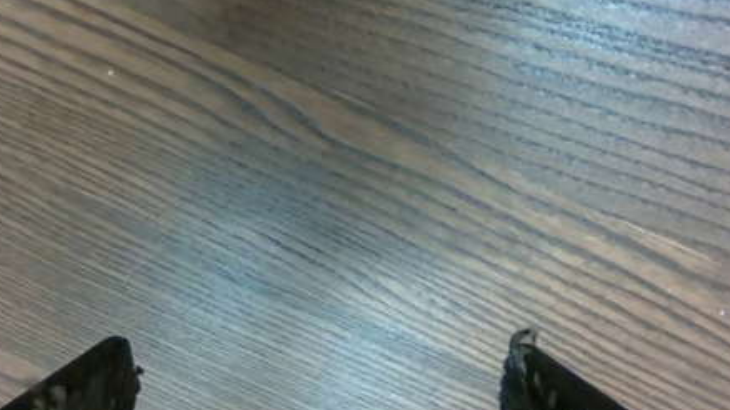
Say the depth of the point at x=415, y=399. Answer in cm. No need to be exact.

It's 21 centimeters away.

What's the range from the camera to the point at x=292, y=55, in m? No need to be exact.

Depth: 0.16 meters.

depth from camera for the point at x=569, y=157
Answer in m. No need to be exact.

Roughly 0.17 meters.

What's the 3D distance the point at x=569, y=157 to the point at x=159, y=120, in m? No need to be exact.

0.13 meters

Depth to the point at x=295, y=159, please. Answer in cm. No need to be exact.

I'd estimate 18 centimeters.

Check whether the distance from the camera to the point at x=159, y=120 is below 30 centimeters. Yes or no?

yes

